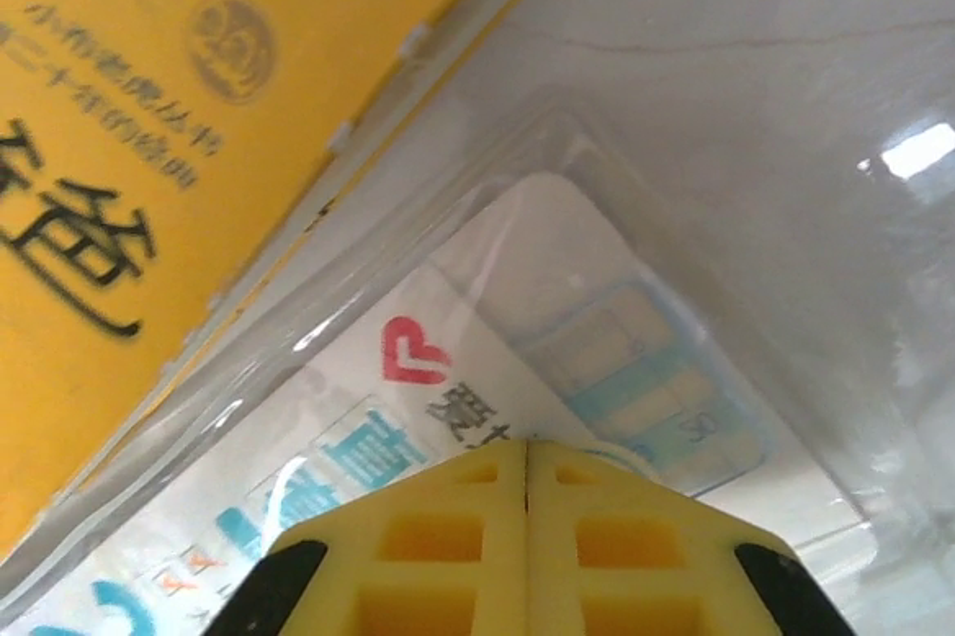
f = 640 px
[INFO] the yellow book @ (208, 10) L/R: Left
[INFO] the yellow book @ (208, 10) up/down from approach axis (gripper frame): Up: 0.065 m
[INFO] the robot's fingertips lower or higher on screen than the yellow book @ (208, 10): Lower
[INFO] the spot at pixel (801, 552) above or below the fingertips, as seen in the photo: Below
